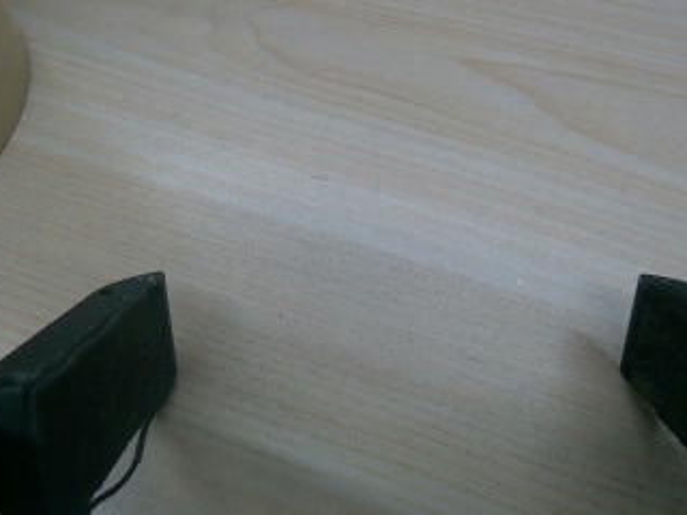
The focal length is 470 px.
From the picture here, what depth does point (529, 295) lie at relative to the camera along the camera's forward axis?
10.3cm

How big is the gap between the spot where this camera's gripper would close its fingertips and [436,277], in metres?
0.01

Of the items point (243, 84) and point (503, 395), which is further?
point (243, 84)

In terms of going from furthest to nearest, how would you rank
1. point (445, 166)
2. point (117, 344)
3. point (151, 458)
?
point (445, 166) > point (151, 458) > point (117, 344)

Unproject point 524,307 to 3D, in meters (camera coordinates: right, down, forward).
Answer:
(0.040, 0.011, 0.101)

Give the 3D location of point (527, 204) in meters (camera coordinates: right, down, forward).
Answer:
(0.045, -0.013, 0.113)

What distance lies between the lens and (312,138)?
125mm

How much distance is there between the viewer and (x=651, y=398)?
81 mm

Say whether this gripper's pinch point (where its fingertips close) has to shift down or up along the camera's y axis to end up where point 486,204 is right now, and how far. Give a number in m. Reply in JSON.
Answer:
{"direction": "up", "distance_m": 0.019}

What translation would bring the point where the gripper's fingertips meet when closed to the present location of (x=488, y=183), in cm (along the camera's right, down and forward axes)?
(2.5, -2.5, 0.5)

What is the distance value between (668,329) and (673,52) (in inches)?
4.27

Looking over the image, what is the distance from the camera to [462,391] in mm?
94

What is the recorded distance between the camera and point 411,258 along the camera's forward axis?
0.11m

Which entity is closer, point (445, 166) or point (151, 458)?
point (151, 458)

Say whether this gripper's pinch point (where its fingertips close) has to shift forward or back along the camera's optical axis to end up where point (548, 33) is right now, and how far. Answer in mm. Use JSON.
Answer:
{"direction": "forward", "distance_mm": 30}

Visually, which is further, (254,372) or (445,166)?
(445,166)

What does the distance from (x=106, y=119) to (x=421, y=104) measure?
88 mm

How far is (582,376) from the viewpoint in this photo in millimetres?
94

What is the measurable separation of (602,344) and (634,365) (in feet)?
0.04

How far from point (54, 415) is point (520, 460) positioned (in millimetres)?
77

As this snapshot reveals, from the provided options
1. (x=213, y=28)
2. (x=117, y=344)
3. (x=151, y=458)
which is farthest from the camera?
(x=213, y=28)

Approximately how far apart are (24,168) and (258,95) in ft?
0.21

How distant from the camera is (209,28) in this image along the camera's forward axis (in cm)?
14.7

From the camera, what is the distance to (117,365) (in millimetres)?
66

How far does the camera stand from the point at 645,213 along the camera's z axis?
0.366 feet

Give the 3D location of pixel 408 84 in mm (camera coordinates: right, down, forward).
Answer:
(19, -50, 133)
